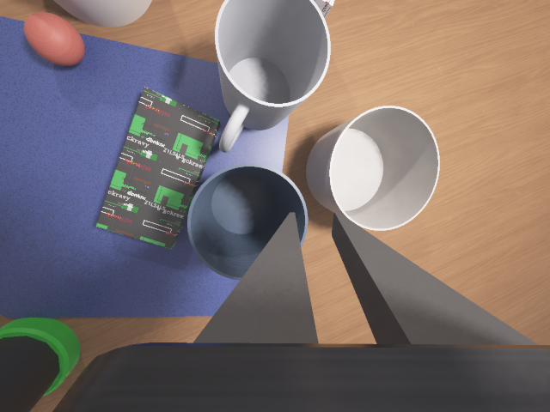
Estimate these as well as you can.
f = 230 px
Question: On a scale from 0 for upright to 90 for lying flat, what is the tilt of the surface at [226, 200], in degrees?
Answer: 90

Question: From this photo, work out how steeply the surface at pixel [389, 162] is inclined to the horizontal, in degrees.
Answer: 85

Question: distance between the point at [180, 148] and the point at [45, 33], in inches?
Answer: 5

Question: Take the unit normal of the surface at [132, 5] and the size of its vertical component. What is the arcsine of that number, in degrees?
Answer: 3

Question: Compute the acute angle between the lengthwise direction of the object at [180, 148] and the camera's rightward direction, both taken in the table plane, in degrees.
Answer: 68

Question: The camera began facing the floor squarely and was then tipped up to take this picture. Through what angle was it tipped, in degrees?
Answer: 14

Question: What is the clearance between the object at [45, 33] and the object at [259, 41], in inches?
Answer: 5

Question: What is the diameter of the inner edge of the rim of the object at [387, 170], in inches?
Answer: 5

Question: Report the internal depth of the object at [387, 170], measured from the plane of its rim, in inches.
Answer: 3

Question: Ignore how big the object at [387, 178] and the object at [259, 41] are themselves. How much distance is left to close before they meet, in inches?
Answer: 2

